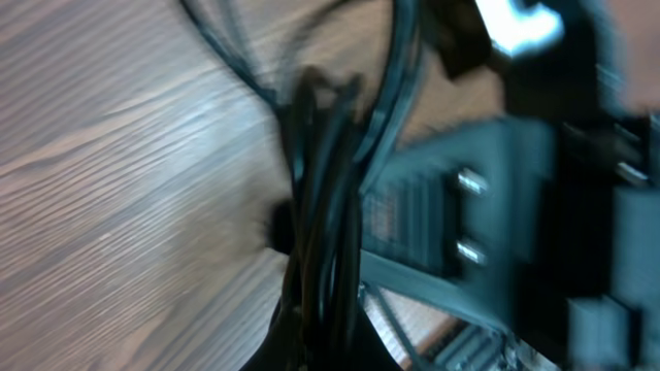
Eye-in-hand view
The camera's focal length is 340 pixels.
how far away is the surface at x=472, y=214 from the camera in this shot
Tell me briefly.
Looks like 10 centimeters.
depth from camera for the surface at x=162, y=62
Answer in a sentence.
I'd say 29 centimeters.
Which one is less deep in the scene, the surface at x=343, y=301 or the surface at x=126, y=313? Answer in a sentence.
Pretty sure it's the surface at x=343, y=301.
Can you tell how far the surface at x=36, y=69 is from the camera? Answer in a sentence.
I'd estimate 26 centimeters.
What distance is there between the surface at x=271, y=299 and the surface at x=162, y=62? Tell me briefly.
Somewhere around 23 centimeters.
